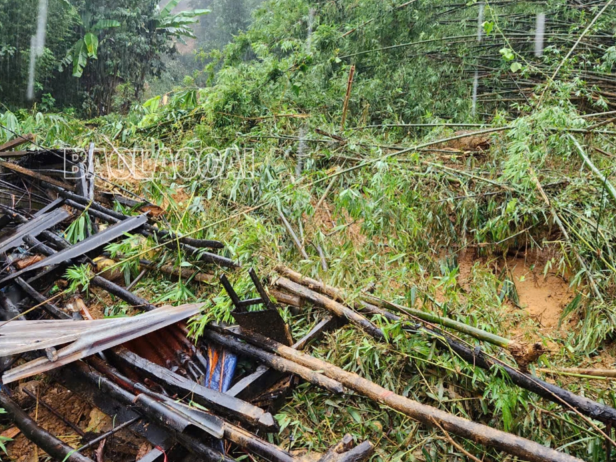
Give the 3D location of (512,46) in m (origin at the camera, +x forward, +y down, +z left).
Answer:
(5.93, -2.23, -2.46)

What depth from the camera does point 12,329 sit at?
258cm

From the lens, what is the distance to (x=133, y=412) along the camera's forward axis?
2.36 m

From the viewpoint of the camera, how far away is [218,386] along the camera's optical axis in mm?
2522

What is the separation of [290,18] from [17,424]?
7058 mm

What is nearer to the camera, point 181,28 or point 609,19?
point 609,19

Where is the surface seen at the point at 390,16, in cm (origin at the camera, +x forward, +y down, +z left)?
(592, -262, -100)

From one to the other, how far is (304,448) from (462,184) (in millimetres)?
2231

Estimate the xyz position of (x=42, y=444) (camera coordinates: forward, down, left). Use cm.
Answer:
(222, 97, 121)

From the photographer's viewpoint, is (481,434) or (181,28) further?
(181,28)

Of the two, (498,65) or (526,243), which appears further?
(498,65)

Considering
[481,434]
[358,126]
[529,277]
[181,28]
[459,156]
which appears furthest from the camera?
[181,28]

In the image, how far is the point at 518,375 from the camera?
216 centimetres

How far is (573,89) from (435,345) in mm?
2754

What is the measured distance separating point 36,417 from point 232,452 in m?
1.20

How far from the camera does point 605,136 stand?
4.12 metres

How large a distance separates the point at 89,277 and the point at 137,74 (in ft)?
39.5

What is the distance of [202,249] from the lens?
3.32m

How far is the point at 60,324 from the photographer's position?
264 centimetres

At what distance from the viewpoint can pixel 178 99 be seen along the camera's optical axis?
6127 millimetres

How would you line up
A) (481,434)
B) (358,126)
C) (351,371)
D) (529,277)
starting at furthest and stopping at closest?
(358,126)
(529,277)
(351,371)
(481,434)

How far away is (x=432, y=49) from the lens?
5972mm

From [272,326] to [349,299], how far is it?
1.46 ft
